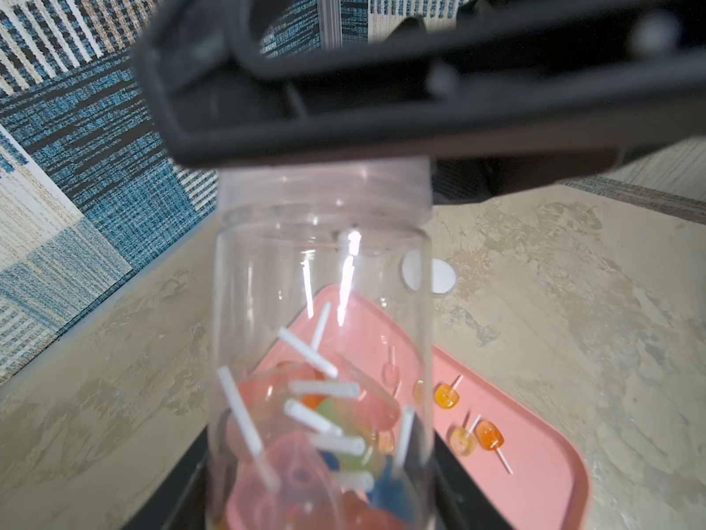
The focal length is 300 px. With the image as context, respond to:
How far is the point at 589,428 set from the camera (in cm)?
31.4

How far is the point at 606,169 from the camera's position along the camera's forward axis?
0.242 ft

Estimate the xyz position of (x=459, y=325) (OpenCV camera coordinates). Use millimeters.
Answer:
(125, 68, 378)

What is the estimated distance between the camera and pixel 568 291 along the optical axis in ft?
1.32

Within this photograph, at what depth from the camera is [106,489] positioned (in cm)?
28.1

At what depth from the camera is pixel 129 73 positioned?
1.168 feet

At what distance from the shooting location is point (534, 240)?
451 mm

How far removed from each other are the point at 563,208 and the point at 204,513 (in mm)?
564

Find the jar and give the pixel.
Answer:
[319, 275]

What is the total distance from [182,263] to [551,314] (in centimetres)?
51.9

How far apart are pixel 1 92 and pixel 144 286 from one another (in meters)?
0.26

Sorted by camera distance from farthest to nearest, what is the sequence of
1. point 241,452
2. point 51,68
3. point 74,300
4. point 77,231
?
point 74,300 → point 77,231 → point 51,68 → point 241,452

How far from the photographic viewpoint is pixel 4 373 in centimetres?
35.9

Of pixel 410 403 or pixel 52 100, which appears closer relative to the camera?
pixel 410 403

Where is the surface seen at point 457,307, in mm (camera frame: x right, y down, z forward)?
(129, 50, 393)

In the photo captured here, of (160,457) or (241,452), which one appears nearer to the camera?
(241,452)

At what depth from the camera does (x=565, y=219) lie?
0.47 metres

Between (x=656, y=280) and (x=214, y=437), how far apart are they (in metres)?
0.53
